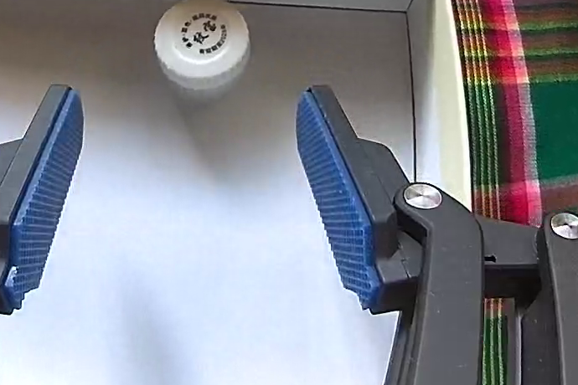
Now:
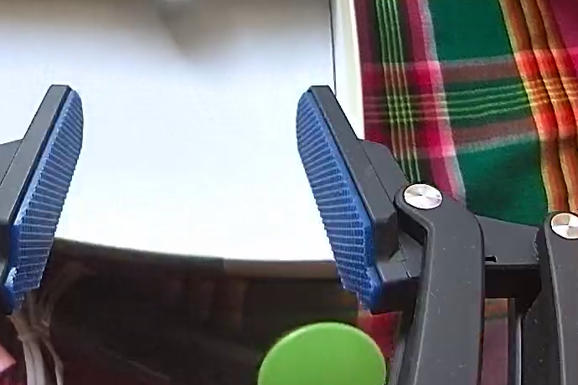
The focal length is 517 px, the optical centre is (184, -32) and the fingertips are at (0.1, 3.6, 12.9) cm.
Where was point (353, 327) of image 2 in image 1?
out of view
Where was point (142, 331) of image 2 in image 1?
out of view
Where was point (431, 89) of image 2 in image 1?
[528, 218]
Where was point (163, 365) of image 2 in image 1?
out of view
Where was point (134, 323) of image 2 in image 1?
out of view
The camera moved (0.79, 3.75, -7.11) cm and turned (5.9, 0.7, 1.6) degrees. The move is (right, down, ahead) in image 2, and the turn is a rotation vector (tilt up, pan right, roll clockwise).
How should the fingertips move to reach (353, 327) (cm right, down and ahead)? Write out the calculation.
In image 1: out of view, so can't triangulate
Estimated depth: about 12.5 cm
Right of the camera: about 5.2 cm
Down from the camera: about 11.1 cm
Offset = (right, down, depth) - fingertips = (5.2, 11.1, 12.5) - (0.1, 3.6, 12.9) = (5.1, 7.5, -0.4) cm
Is that point where the fingertips would close? no
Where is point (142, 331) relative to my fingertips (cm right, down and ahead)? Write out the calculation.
In image 1: out of view, so can't triangulate
Estimated depth: about 11.6 cm
Right of the camera: about -1.2 cm
Down from the camera: about 10.0 cm
Offset = (right, down, depth) - fingertips = (-1.2, 10.0, 11.6) - (0.1, 3.6, 12.9) = (-1.3, 6.4, -1.3) cm
Is that point where the fingertips would close? no
